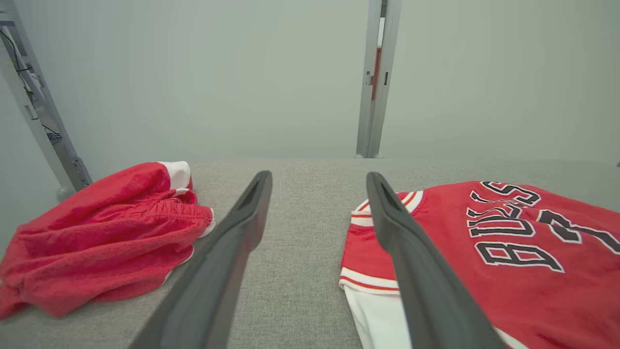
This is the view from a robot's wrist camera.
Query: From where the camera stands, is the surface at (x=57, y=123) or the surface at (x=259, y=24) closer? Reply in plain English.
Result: Of the two, the surface at (x=57, y=123) and the surface at (x=259, y=24), the one nearest the camera is the surface at (x=259, y=24).
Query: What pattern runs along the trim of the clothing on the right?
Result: The trim has red and white stripes.
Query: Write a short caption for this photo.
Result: Gripper above red sportswear
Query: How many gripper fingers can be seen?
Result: Two gripper fingers can be seen.
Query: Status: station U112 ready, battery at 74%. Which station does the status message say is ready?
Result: Station U112
